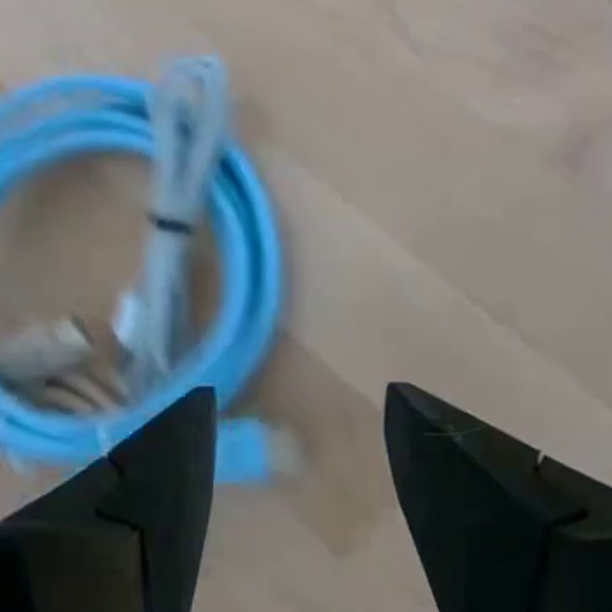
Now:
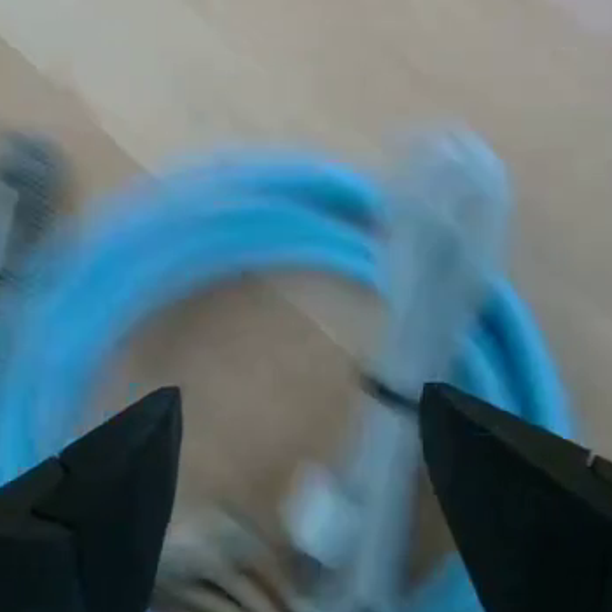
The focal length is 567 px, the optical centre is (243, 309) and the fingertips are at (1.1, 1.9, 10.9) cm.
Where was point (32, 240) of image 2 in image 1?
out of view
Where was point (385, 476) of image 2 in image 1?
[161, 283]
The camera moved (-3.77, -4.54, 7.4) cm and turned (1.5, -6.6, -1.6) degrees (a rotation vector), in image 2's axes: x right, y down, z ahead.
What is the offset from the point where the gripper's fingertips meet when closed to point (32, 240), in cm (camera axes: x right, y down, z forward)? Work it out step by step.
Match in image 1: out of view, so can't triangulate
Estimated depth ~ 18.6 cm
Right of the camera = (x - centre x) * depth / focal length = (32 - 243) * 18.6 / 567 = -6.9 cm
Down from the camera = (y - centre y) * depth / focal length = (240 - 309) * 18.6 / 567 = -2.3 cm
Offset = (right, down, depth) - fingertips = (-6.9, -2.3, 18.6) - (1.1, 1.9, 10.9) = (-8.0, -4.2, 7.7) cm
Between the fingers? no
